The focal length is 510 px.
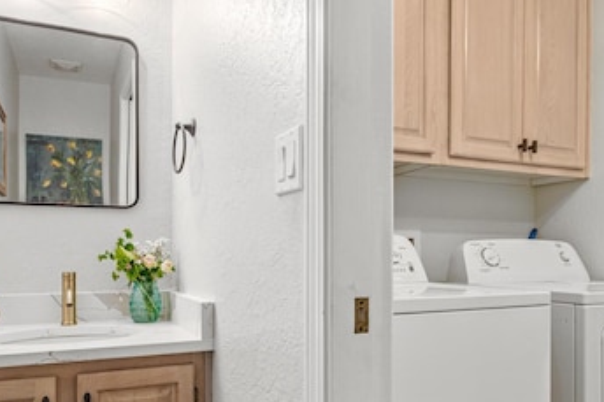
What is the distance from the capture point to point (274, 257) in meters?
1.09

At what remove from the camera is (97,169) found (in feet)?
6.34

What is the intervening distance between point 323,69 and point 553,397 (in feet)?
4.81

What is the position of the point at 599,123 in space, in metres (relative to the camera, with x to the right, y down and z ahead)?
(1.45, -0.36, 2.58)

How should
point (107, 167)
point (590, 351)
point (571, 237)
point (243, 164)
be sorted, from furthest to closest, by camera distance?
1. point (571, 237)
2. point (107, 167)
3. point (590, 351)
4. point (243, 164)

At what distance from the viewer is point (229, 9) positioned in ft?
4.76

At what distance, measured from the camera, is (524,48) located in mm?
2401

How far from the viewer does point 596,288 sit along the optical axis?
214 centimetres

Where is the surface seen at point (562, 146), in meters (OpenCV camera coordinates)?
(1.24, -0.24, 2.50)

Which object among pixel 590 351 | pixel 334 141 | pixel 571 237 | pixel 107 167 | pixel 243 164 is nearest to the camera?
pixel 334 141

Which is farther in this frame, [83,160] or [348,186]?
[83,160]

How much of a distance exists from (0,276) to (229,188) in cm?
100

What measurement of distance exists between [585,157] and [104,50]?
2.26m

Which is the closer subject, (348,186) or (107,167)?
(348,186)

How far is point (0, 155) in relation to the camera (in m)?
1.81

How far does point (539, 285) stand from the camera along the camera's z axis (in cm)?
223

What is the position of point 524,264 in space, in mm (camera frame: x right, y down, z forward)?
(1021, 301, 2347)

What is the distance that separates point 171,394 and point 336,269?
2.68 feet

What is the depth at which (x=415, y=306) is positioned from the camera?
131 cm

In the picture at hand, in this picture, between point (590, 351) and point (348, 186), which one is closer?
point (348, 186)

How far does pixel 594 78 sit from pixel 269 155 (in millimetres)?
2187

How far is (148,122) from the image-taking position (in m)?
2.06

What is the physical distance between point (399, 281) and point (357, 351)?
43.0 inches
